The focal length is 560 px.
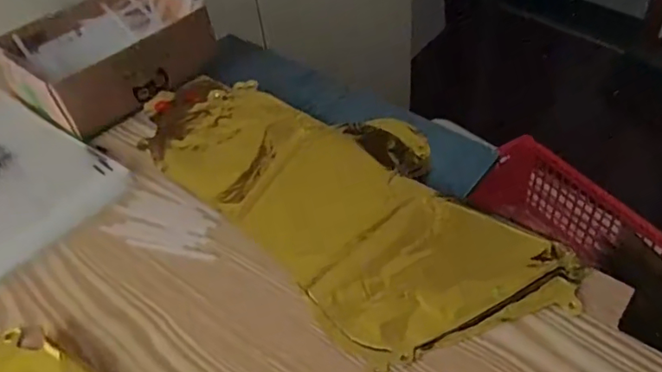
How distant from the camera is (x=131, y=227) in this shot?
1.660ft

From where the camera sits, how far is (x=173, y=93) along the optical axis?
25.00 inches

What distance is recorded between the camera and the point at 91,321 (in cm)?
44.4

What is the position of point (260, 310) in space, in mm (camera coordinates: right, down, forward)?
(-52, 94, 437)

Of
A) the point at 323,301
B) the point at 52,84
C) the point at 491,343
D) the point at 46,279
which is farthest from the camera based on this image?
the point at 52,84

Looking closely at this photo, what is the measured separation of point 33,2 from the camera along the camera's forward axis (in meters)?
1.003

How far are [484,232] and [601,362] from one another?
13.7cm

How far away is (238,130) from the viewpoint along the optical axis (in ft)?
1.924

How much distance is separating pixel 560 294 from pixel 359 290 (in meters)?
0.155

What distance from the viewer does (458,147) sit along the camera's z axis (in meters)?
0.564

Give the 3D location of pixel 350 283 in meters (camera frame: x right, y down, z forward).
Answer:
(0.016, 0.077, 0.447)

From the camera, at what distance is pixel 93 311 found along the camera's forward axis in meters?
0.450

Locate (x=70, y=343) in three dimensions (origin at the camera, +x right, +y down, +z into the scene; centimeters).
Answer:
(-18.6, 11.3, 43.3)

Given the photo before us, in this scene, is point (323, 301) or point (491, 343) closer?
point (491, 343)

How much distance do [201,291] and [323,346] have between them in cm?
11.2

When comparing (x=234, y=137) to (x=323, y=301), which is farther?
(x=234, y=137)

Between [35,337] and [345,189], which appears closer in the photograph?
[35,337]

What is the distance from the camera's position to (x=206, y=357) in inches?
16.47

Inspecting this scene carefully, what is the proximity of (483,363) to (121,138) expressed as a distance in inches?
16.51

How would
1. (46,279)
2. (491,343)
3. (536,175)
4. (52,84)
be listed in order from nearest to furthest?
(491,343)
(46,279)
(52,84)
(536,175)

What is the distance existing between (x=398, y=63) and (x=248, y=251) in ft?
0.975

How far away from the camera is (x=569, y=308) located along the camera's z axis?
0.403m

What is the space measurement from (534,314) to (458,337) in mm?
61
